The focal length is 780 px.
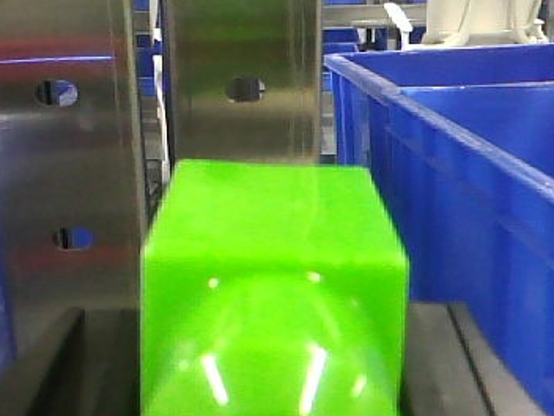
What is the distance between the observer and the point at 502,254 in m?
0.374

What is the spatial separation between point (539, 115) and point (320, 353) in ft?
1.893

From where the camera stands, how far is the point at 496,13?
2.463 meters

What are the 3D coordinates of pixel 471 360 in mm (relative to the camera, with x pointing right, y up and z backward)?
(24, -19, -100)

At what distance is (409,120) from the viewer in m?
0.529

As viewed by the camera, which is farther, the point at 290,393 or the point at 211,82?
the point at 211,82

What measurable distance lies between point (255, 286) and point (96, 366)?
0.027 m

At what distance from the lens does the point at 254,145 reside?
251mm

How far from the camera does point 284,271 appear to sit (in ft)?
0.307

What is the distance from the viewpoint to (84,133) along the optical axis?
24.1 cm

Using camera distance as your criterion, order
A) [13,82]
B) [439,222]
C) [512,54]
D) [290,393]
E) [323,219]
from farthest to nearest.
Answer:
[512,54], [439,222], [13,82], [323,219], [290,393]

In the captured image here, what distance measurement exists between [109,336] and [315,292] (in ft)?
0.109

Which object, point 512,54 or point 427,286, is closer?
point 427,286

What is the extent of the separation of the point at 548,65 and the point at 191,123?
0.890 meters

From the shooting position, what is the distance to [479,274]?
41.3 centimetres

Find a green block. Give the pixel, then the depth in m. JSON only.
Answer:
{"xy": [277, 249], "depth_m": 0.094}

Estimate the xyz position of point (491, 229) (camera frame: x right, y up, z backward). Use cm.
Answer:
(10.5, -1.0, -38.6)

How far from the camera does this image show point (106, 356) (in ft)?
0.346
